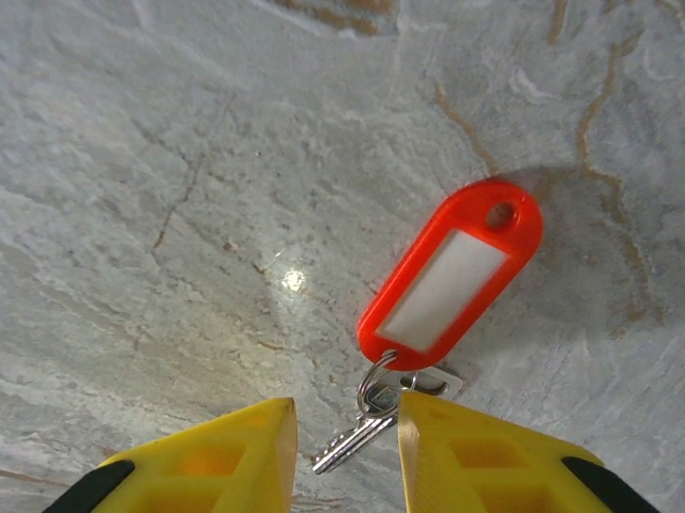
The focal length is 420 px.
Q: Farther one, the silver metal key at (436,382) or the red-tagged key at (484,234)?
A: silver metal key
